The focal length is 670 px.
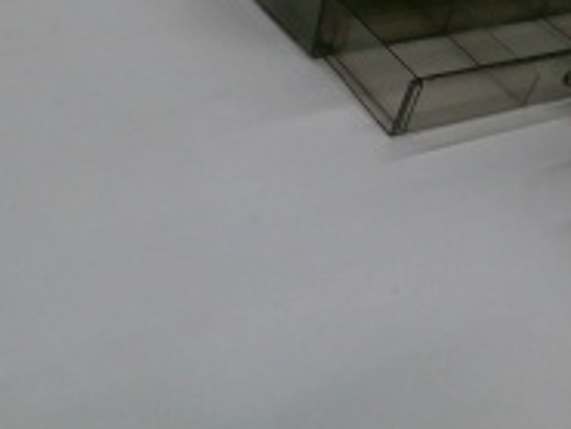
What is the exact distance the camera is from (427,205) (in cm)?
27.3

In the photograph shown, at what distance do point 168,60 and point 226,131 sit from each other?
0.060 meters

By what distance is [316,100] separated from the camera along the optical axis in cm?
31.4

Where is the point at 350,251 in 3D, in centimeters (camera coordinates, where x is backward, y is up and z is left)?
(-24.7, -1.3, -2.3)

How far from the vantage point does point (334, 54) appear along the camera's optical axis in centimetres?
33.7

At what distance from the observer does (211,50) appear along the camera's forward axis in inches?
13.08

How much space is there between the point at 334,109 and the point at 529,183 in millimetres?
90

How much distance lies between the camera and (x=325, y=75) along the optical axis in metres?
0.330

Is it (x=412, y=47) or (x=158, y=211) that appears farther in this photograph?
(x=412, y=47)

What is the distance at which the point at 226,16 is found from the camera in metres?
0.358

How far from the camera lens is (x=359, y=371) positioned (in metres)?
0.211

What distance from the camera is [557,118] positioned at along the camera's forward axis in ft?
1.091

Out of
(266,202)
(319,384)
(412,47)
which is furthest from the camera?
(412,47)

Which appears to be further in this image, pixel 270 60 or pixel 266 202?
pixel 270 60

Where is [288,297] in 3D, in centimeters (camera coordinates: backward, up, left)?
(-22.8, -2.8, -0.1)

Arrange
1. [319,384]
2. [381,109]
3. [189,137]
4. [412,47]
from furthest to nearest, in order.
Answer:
[412,47]
[381,109]
[189,137]
[319,384]

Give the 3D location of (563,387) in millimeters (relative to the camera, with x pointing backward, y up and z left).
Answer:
(-220, -55, -87)

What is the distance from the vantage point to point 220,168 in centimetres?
27.0

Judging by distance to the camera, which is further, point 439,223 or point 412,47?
point 412,47

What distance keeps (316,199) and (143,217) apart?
0.068m

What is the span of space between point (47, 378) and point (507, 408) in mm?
139

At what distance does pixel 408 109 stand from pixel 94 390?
17.7 cm

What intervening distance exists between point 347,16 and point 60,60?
13.8cm
